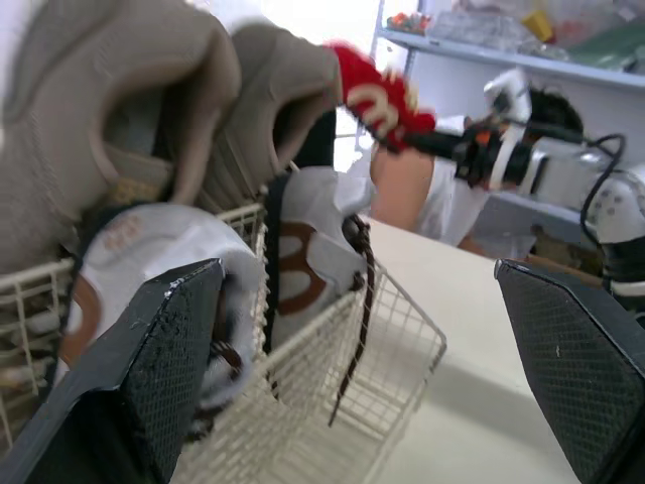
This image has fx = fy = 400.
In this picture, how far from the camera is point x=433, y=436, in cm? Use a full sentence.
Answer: Point x=433, y=436 is at a depth of 35.5 cm.
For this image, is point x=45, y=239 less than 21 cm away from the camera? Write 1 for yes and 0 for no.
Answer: 1
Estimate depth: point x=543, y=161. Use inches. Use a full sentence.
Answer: Along the camera's viewing axis, point x=543, y=161 is 15.0 in out.
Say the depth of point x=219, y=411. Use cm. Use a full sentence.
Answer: The distance from the camera to point x=219, y=411 is 14.4 cm.
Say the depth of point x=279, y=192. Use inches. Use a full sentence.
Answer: The depth of point x=279, y=192 is 10.2 in.
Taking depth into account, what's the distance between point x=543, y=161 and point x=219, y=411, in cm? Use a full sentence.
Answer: distance from point x=543, y=161 to point x=219, y=411 is roughly 37.1 cm
